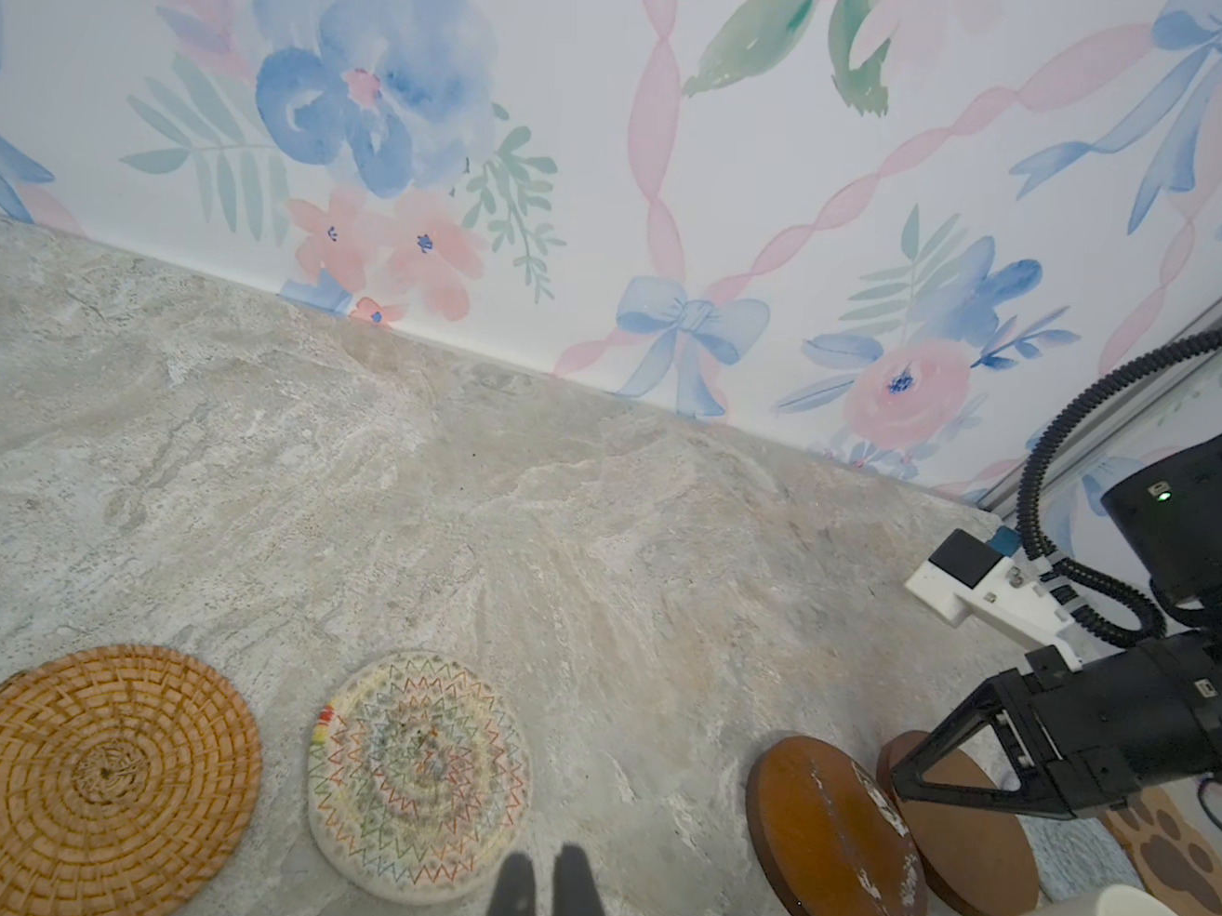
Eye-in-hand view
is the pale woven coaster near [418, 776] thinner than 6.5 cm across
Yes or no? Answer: no
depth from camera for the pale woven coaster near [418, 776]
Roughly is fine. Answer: roughly 28 cm
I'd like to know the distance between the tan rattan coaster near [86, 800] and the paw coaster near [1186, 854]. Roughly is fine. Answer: roughly 72 cm
